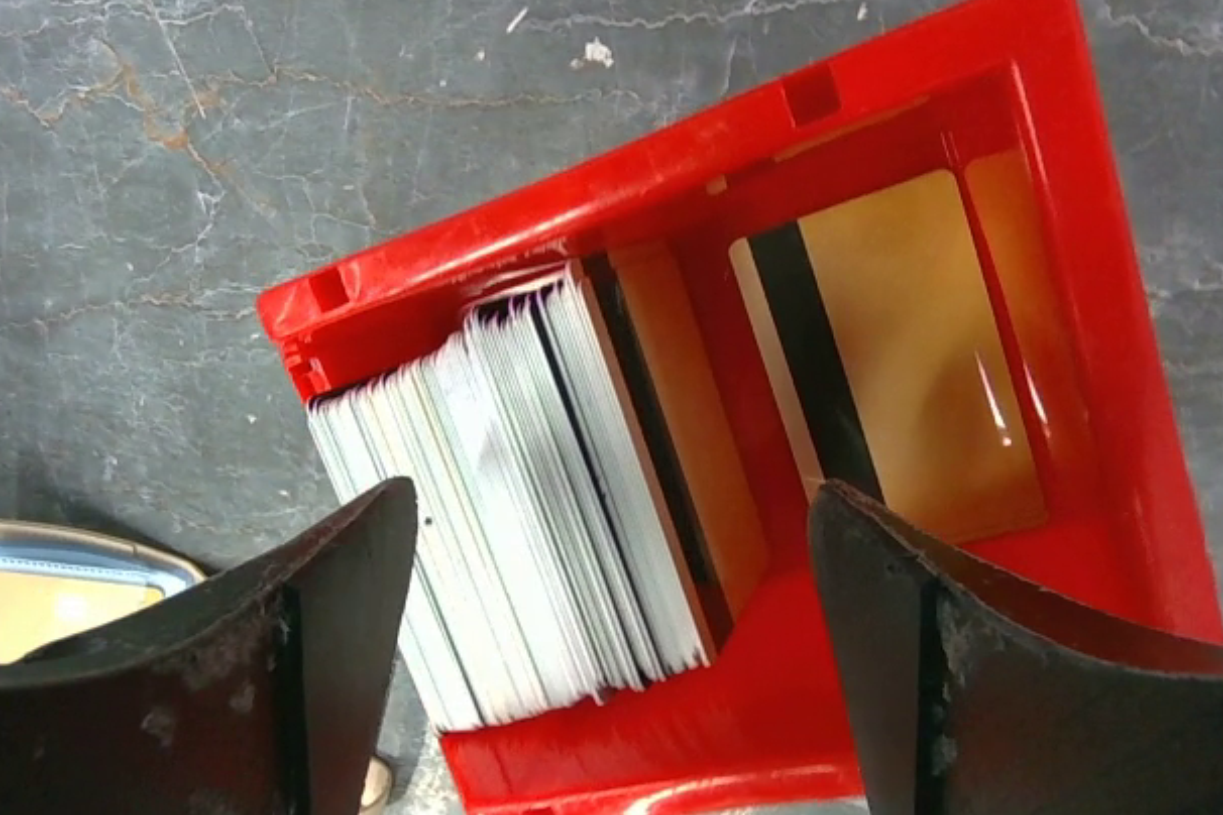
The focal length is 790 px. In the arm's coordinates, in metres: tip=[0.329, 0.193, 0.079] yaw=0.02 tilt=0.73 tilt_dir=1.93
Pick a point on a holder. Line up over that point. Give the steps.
Holder: at (59, 592)
Where the gripper would land: (625, 477)
Offset right in the picture: about -0.216 m
Offset up in the picture: about -0.072 m
Picture right, in the arm's axes = (cos(yaw), sin(yaw)) = (cos(0.02), sin(0.02)) = (1.000, 0.020)
Picture up, in the arm's axes = (-sin(yaw), cos(yaw)) = (-0.020, 1.000)
Move = offset right * picture right + offset up * picture up = -0.216 * (1.000, 0.020) + (-0.072) * (-0.020, 1.000) = (-0.215, -0.076) m
Goal = tip + move = (0.329, 0.193) + (-0.215, -0.076) = (0.114, 0.117) m
Distance to move = sqrt((-0.215)^2 + (-0.076)^2) = 0.228 m
Lined up to begin with (within 0.02 m)? 0.228 >= 0.02, so no
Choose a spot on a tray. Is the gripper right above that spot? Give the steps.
Tray: at (685, 178)
Where the gripper would land: (625, 477)
Offset right in the picture: about 0.017 m
Offset up in the picture: about 0.057 m
Picture right, in the arm's axes = (cos(yaw), sin(yaw)) = (cos(0.02), sin(0.02)) = (1.000, 0.020)
Picture up, in the arm's axes = (-sin(yaw), cos(yaw)) = (-0.020, 1.000)
Move = offset right * picture right + offset up * picture up = 0.017 * (1.000, 0.020) + 0.057 * (-0.020, 1.000) = (0.016, 0.057) m
Goal = tip + move = (0.329, 0.193) + (0.016, 0.057) = (0.345, 0.250) m
Distance to move = sqrt(0.016^2 + 0.057^2) = 0.059 m
Lined up (within 0.02 m)? 0.059 >= 0.02, so no
